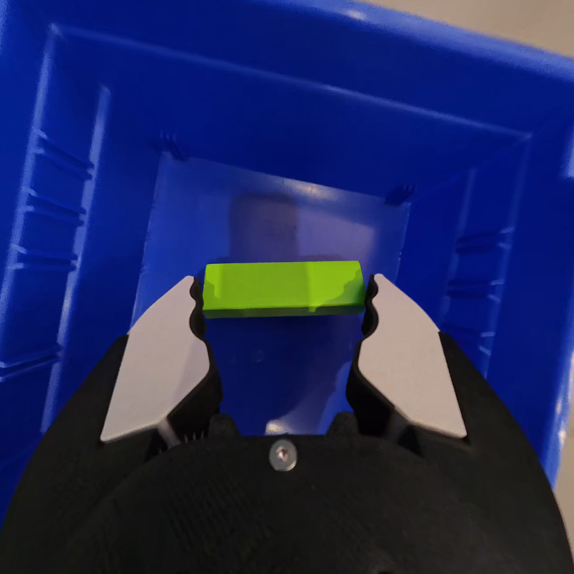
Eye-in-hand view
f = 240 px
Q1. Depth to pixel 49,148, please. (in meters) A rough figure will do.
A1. 0.10 meters, roughly.

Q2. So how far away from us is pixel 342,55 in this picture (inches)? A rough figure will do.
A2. Its depth is about 3 inches.

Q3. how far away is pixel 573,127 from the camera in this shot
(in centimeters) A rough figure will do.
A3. Roughly 9 centimeters from the viewpoint.

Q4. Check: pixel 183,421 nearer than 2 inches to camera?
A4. No

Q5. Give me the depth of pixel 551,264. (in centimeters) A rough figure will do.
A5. Depth: 9 centimeters.

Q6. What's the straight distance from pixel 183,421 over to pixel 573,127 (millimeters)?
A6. It's about 166 millimeters.

